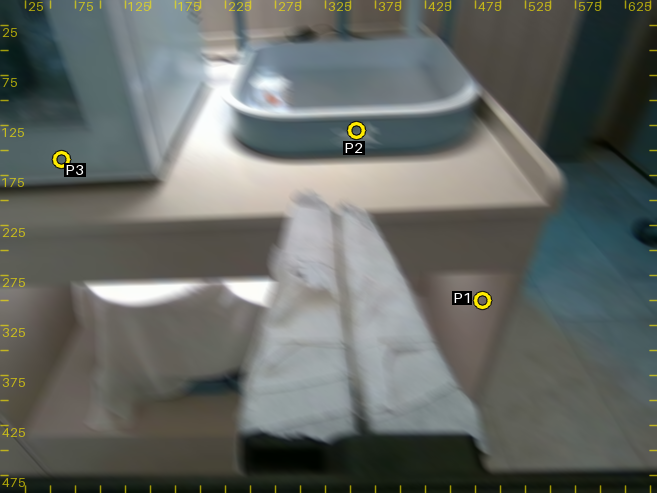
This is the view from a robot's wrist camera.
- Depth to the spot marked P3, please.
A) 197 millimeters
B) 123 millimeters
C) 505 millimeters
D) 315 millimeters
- C
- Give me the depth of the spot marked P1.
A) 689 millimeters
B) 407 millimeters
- A
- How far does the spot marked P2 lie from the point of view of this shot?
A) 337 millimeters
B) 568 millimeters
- B
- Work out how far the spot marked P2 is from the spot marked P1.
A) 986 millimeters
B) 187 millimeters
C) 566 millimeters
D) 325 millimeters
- D
